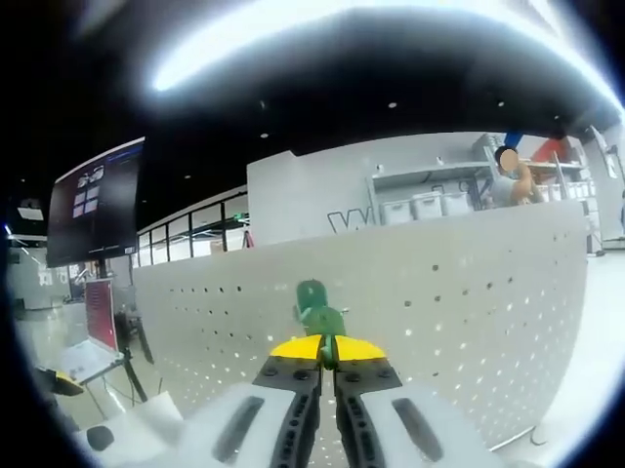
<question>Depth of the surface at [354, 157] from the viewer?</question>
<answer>approximately 266.8 cm</answer>
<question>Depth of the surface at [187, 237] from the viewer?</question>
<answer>approximately 410.7 cm</answer>
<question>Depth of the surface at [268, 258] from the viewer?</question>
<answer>approximately 18.1 cm</answer>
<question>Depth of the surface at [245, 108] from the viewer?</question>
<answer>approximately 178.6 cm</answer>
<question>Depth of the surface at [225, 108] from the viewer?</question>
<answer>approximately 170.3 cm</answer>
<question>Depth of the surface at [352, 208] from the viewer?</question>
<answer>approximately 266.2 cm</answer>
